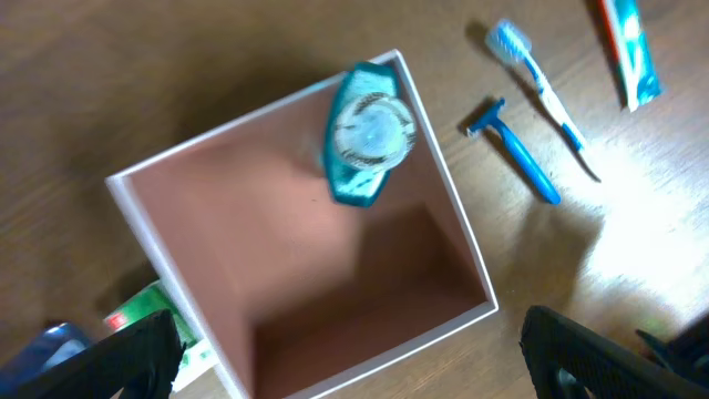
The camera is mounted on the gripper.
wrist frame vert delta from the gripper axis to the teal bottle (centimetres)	up 3.3
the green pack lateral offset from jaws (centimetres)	left 17.0
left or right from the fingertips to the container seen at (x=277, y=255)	left
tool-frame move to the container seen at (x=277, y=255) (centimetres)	left 7.1, then down 11.5, then forward 19.8
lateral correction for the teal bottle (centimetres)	right 0.5
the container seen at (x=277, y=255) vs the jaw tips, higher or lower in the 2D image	higher
